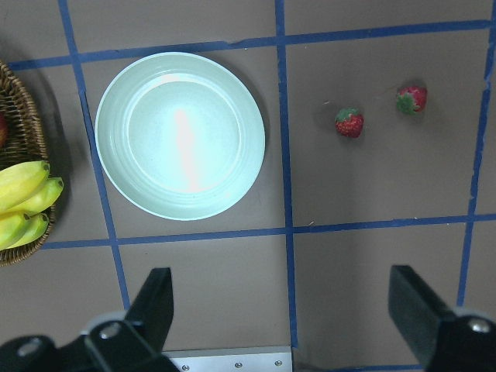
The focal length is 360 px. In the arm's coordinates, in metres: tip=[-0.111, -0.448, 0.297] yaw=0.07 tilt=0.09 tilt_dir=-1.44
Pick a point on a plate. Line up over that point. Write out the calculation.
Plate: at (180, 135)
Going straight down, the gripper lands at: (267, 144)
Error right in the picture ≈ -0.105 m
Error up in the picture ≈ 0.013 m
Picture right, in the arm's axes = (cos(yaw), sin(yaw)) = (cos(0.07), sin(0.07)) = (0.998, 0.070)
Picture up, in the arm's axes = (-sin(yaw), cos(yaw)) = (-0.070, 0.998)
Move = error right × picture right + error up × picture up = -0.105 × (0.998, 0.070) + 0.013 × (-0.070, 0.998) = (-0.106, 0.006) m
Goal = tip + move = (-0.111, -0.448) + (-0.106, 0.006) = (-0.217, -0.442) m
Length of the move = √((-0.106)² + 0.006²) = 0.106 m
Lined up to begin with (within 0.02 m)? 0.106 ≥ 0.02, so no
